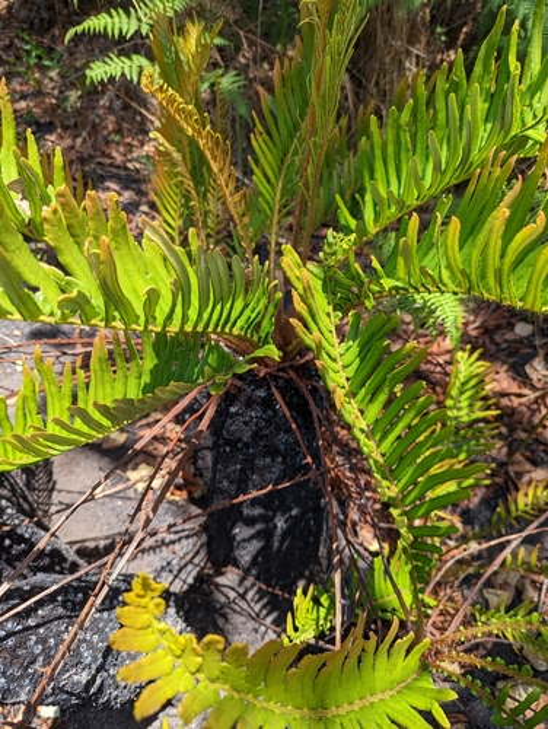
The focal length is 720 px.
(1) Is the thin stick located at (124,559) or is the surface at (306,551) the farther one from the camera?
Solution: My answer is the surface at (306,551).
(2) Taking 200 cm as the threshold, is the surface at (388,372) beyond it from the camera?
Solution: No
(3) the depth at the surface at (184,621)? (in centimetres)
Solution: Maybe 89.2 cm.
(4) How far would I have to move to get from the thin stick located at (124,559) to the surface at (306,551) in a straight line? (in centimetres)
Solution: It's about 28.5 cm.
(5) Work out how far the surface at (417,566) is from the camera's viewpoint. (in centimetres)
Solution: Its depth is about 73.8 cm.
